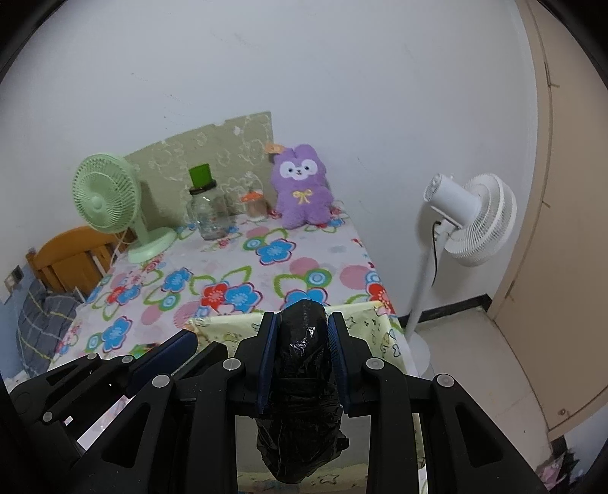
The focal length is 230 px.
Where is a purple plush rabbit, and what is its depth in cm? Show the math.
Position in the image: (304, 199)
Edge pixels: (276, 190), (325, 181)
Apparent size = sqrt((325 - 276)^2 + (190 - 181)^2) = 50 px
True size: about 11.9 cm
Distance = focal length * true size / apparent size = 230 * 11.9 / 50 = 54.7 cm
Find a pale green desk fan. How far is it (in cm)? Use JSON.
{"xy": [106, 189], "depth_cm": 36.7}
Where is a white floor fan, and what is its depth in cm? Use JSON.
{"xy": [478, 211], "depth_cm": 48.3}
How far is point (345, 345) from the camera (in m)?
0.09
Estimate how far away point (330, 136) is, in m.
0.56
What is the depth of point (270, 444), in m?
0.09
